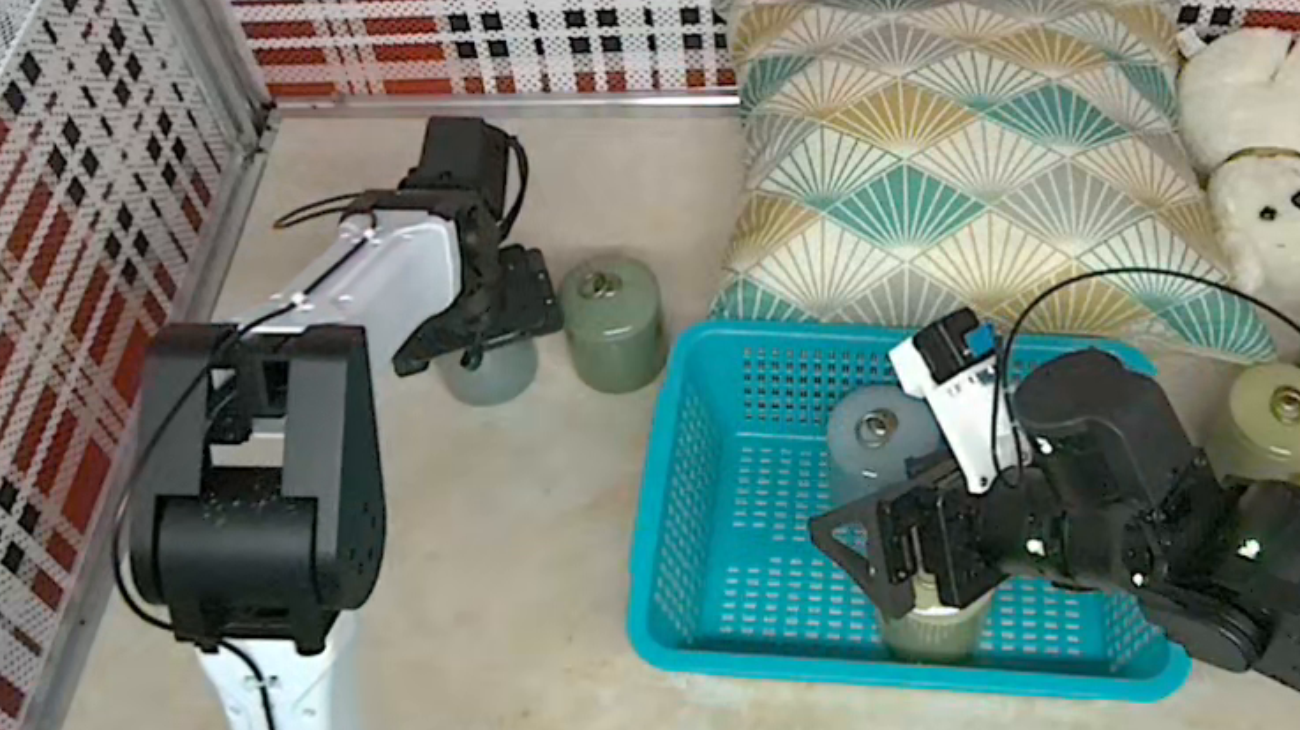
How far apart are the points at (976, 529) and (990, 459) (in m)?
0.051
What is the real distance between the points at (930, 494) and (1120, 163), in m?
0.407
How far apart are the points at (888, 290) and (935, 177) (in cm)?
9.3
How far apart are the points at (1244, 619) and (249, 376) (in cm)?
45.8
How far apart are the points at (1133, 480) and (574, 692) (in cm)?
47.6
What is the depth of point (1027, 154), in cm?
97.9
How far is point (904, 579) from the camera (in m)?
0.679
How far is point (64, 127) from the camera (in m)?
0.990
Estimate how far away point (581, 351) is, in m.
1.011
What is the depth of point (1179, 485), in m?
0.600
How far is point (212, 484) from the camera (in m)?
0.573
